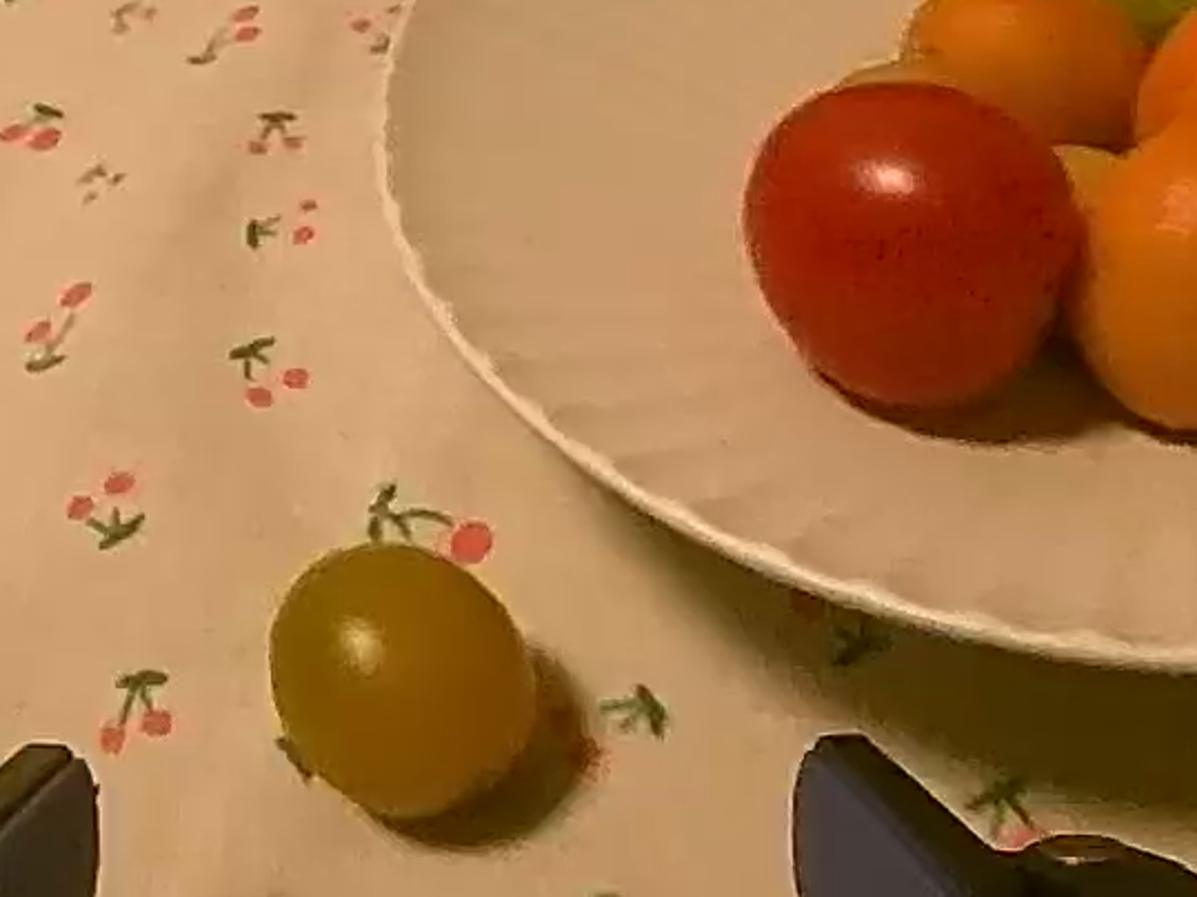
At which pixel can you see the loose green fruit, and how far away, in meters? (x=400, y=676), 0.177 m
